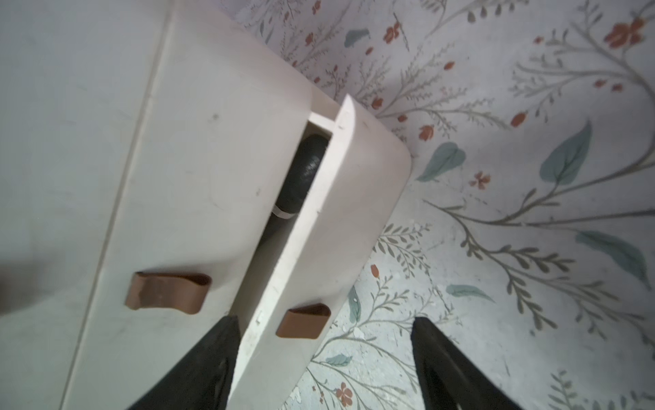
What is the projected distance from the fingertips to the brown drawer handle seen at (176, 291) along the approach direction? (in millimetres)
30 mm.

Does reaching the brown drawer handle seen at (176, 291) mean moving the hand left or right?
Left.

